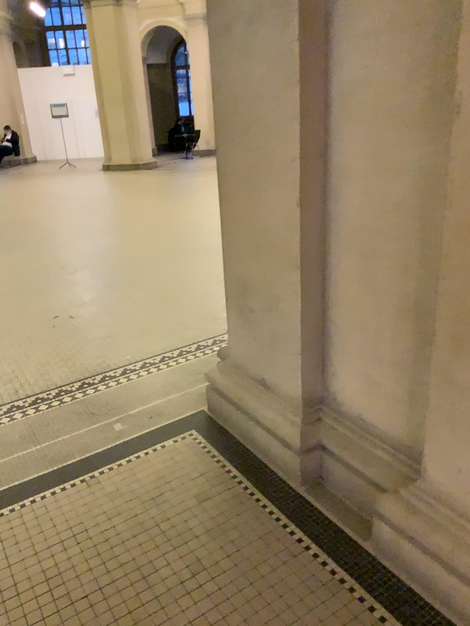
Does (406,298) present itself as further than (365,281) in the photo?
No

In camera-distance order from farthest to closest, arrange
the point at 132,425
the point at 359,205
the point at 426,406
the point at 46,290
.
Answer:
the point at 46,290 → the point at 132,425 → the point at 359,205 → the point at 426,406

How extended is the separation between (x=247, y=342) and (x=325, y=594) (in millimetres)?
1030

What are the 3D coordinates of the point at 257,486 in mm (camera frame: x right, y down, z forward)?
(90, 703, 2016)

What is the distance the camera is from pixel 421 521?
1529 millimetres

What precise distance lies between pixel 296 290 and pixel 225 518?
0.86 meters

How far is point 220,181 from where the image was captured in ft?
6.93

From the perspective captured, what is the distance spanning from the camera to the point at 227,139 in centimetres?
200

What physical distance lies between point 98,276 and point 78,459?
9.04ft

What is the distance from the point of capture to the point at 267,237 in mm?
1944

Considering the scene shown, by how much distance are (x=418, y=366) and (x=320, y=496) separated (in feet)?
2.27

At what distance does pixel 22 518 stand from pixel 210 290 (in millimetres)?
2543

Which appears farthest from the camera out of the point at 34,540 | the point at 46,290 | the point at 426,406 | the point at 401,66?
the point at 46,290

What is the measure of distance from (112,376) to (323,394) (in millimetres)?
1386

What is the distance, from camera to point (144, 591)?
160 centimetres

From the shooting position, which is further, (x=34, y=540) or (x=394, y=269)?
(x=34, y=540)

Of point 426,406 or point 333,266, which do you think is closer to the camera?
point 426,406

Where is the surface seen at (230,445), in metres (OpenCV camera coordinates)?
(-0.02, 0.62, 2.30)

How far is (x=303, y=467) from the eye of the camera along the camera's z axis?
2.01m

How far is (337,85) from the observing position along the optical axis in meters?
1.60

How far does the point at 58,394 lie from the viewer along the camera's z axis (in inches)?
110

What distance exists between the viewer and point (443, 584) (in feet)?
4.78

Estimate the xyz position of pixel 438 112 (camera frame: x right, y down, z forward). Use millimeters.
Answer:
(523, -497, 1327)
